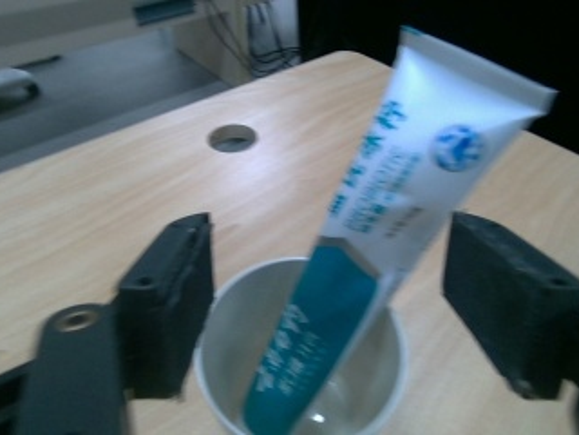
**The spot at <455, 194> and the small white round cup at <221, 363>: distance? (in millimetres)**
118

**Tell me the depth offset from the small white round cup at <221, 363> to the spot at <424, 372>. (in millimetres)**
67

**When you look at this picture and think about how far things are from the camera, which would you say is nearer, the spot at <40, 48> or the spot at <455, 194>?**
spot at <455, 194>

**I want the depth gap: how far behind the spot at <444, 214> is the spot at <80, 44>? (in millimetres)**
1130

**Is the distance from the camera to the spot at <426, 131> smaller than the distance from the camera to the spot at <449, 341>? Write 1 for yes and 0 for no.**
1

**What is the distance between the spot at <80, 44> and the spot at <426, 131>, measured point to point? (in millimetres)**
1418

